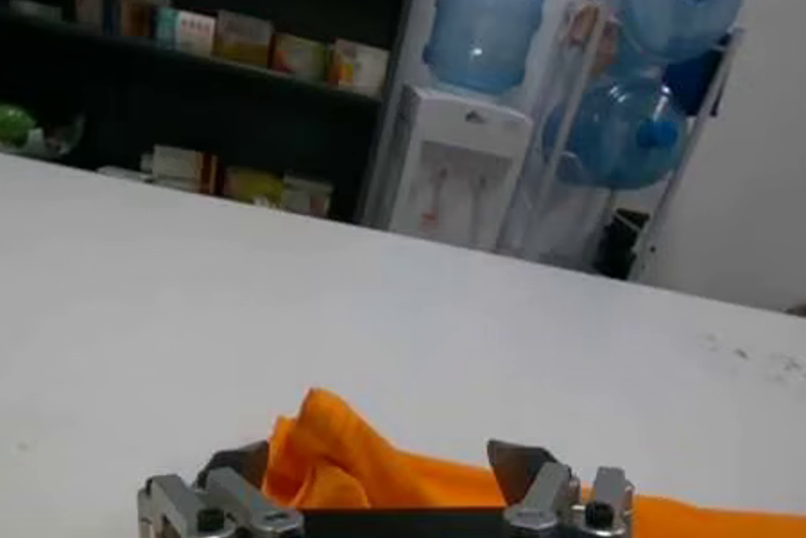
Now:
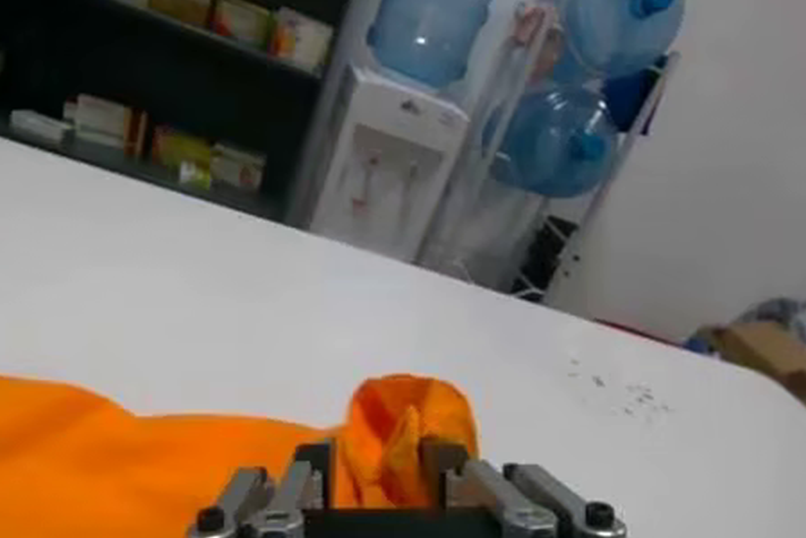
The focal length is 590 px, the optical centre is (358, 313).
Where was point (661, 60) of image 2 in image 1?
[725, 38]
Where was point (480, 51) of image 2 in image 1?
[533, 55]
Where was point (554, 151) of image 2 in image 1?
[621, 143]
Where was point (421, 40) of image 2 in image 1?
[478, 51]
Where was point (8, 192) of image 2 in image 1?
[165, 228]
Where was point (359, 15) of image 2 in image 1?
[414, 35]
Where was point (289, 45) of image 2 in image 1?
[348, 74]
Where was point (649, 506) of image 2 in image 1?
out of view
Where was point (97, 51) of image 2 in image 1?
[167, 103]
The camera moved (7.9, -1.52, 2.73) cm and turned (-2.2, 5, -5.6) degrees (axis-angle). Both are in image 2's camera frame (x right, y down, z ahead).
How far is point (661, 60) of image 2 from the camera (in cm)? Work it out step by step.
In image 1: (725, 38)
Lens distortion: small
Corrected for the turn = (725, 38) rotated by (2.2, -5, 5.6) degrees = (687, 58)
Parallax in x = 687 - 661 = 26 px
Pixels from centre = 687 - 358 = 329 px
Depth = (focal length × move right - pixels from centre × move ahead) / parallax = (590 × 7.9 - 329 × 2.73) / 26 = (4661 - 898.17) / 26 = 3762.83 / 26 = 144.7 cm
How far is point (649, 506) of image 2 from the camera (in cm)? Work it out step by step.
In image 1: out of view, so can't triangulate
Depth ≈ 40.8 cm
